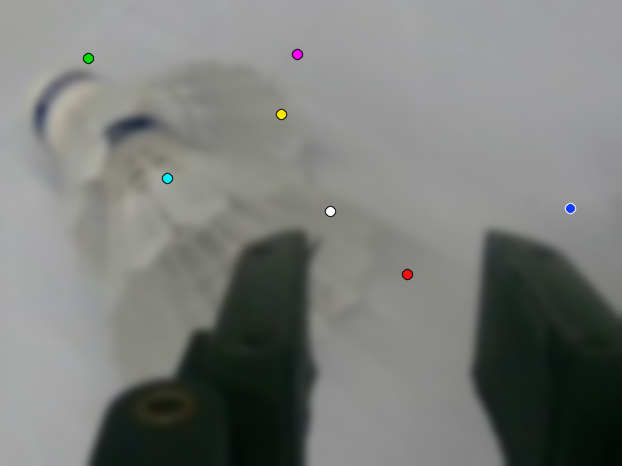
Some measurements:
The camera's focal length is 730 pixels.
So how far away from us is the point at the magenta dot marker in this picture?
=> ~22.6 cm
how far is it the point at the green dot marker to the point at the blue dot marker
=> ~15.7 cm
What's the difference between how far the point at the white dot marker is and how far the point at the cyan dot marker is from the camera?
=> ~4.1 cm
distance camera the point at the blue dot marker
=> ~18.7 cm
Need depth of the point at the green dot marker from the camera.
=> ~23.9 cm
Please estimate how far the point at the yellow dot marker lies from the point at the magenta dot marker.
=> ~4.5 cm
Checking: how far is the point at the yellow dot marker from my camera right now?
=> ~18.8 cm
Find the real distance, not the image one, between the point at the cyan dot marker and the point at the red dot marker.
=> ~6.6 cm
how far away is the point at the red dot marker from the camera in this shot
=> ~18.6 cm
